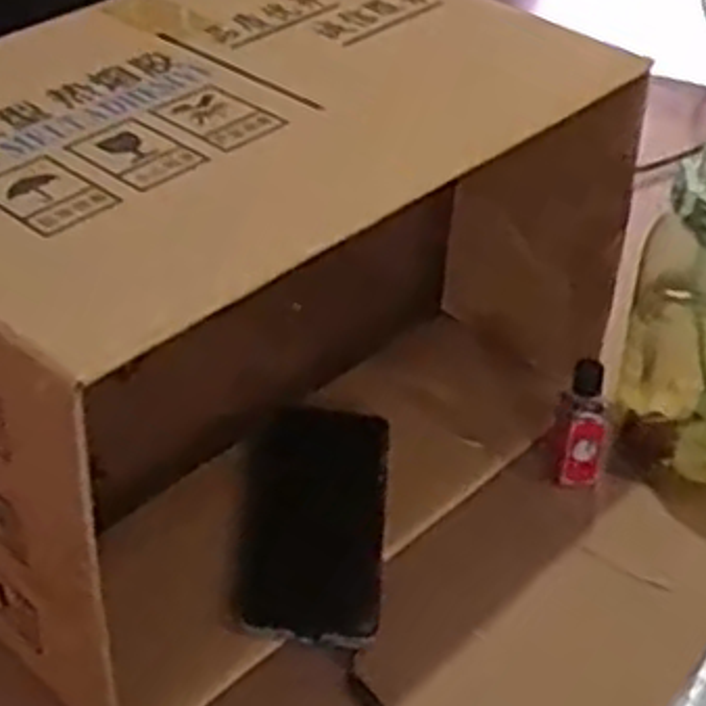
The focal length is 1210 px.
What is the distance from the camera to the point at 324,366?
2.583 feet

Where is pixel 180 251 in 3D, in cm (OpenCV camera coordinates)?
(-8.3, -4.9, 58.5)

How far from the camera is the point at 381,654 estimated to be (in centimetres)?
65.0

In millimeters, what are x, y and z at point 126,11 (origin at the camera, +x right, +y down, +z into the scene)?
(-132, -198, 708)

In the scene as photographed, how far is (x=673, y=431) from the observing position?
75.7cm

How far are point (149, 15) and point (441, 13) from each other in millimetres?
171

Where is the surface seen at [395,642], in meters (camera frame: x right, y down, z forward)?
(0.023, 0.157, 0.659)

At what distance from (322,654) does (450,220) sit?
1.027 feet

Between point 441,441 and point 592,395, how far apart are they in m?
0.100

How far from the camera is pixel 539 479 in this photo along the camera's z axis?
749 mm

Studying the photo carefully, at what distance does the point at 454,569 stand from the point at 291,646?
0.107 m

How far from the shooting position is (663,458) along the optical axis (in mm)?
760

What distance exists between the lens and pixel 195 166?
576 millimetres

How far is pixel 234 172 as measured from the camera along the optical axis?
23.16 inches

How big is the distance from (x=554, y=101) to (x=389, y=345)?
8.37 inches

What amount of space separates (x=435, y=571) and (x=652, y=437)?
0.171 m

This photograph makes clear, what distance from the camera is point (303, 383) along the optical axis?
0.776m

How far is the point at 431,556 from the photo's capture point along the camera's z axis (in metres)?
0.702
